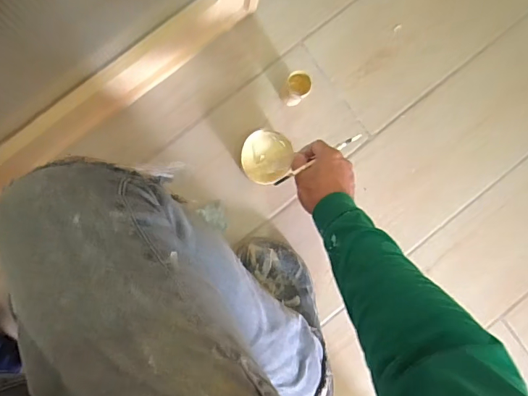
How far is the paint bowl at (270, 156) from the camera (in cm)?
68.4
